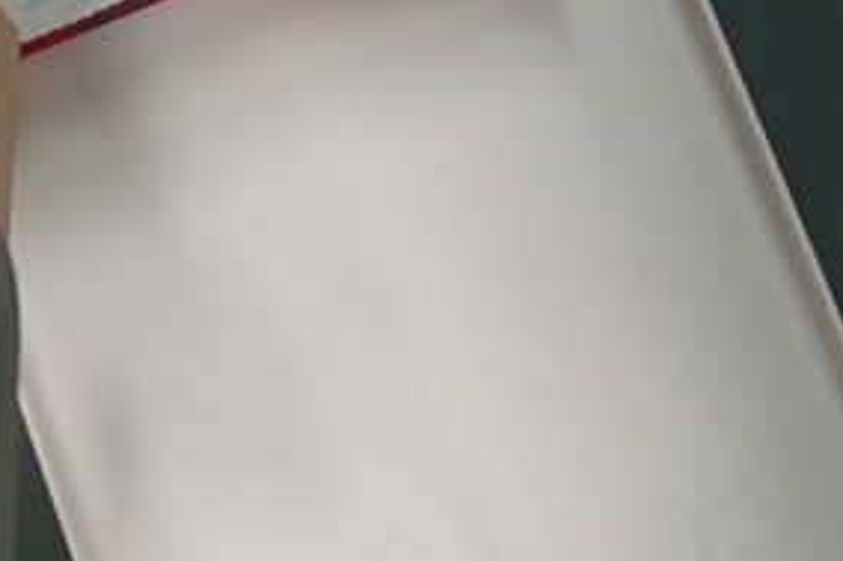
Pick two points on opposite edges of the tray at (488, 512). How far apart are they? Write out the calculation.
Real size ≈ 27.1 cm
Edges: (51, 490), (784, 190)
Apparent size = √((784 - 51)² + (490 - 190)²) = 792 px
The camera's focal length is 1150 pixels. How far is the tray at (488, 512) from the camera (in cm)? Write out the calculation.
Distance = focal length · real size / apparent size = 1150 · 27.1 / 792 = 39.3 cm
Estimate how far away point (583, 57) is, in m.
0.397
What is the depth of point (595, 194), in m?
0.394
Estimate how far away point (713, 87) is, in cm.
39.3
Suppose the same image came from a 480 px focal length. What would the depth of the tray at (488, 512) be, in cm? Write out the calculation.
Distance = focal length · real size / apparent size = 480 · 27.1 / 792 = 16.4 cm
